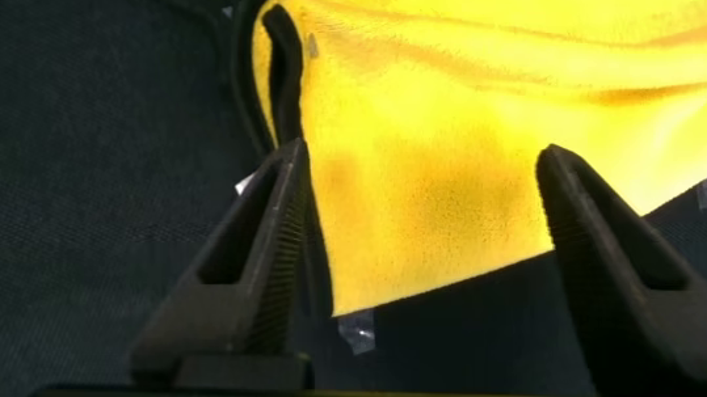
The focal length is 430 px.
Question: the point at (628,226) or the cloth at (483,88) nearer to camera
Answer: the point at (628,226)

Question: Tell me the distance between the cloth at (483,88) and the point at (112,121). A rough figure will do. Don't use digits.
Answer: one hundred fifty-one millimetres

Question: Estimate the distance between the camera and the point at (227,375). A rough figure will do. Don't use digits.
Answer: sixty-four millimetres

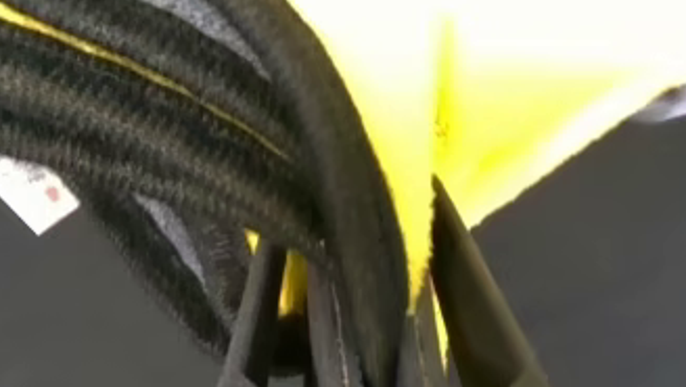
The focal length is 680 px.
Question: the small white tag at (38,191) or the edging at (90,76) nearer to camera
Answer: the edging

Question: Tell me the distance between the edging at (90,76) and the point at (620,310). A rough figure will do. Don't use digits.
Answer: two hundred twenty-five millimetres

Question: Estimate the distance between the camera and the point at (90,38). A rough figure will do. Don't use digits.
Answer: ninety-two millimetres

